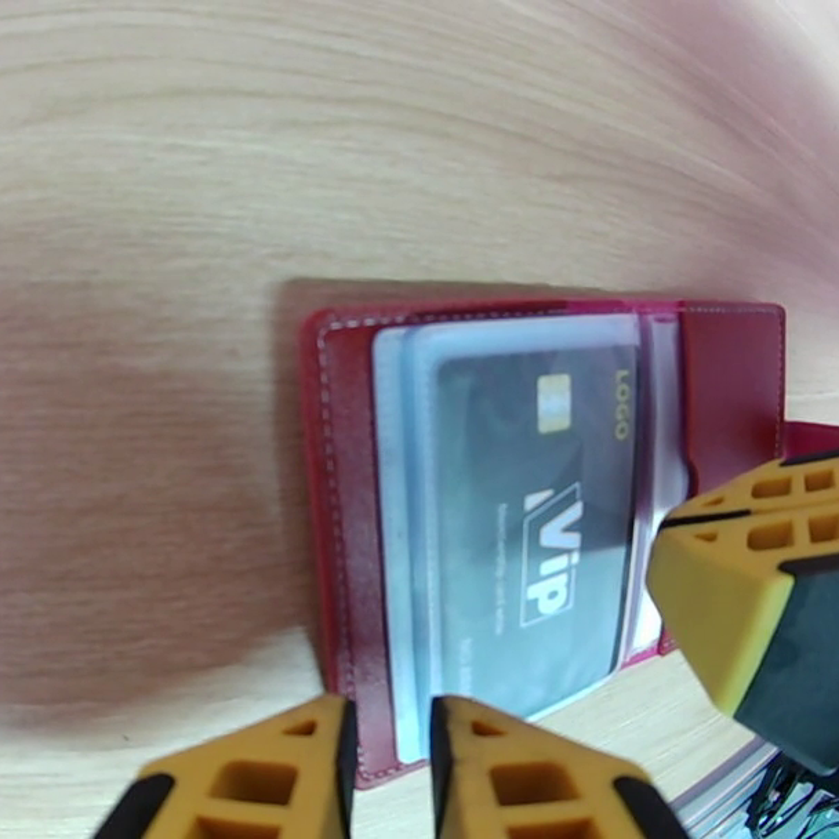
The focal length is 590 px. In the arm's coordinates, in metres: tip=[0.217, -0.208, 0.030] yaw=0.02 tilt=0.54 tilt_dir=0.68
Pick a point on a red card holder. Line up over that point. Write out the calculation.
Red card holder: at (732, 342)
Going straight down, the gripper lands at: (359, 671)
Error right in the picture ≈ 0.111 m
Error up in the picture ≈ 0.065 m
Picture right, in the arm's axes = (cos(yaw), sin(yaw)) = (cos(0.02), sin(0.02)) = (1.000, 0.020)
Picture up, in the arm's axes = (-sin(yaw), cos(yaw)) = (-0.020, 1.000)
Move = error right × picture right + error up × picture up = 0.111 × (1.000, 0.020) + 0.065 × (-0.020, 1.000) = (0.110, 0.067) m
Target = tip + move = (0.217, -0.208) + (0.110, 0.067) = (0.327, -0.141) m
Distance to move = √(0.110² + 0.067²) = 0.129 m
Lined up before moving (within 0.02 m)? 0.129 ≥ 0.02, so no
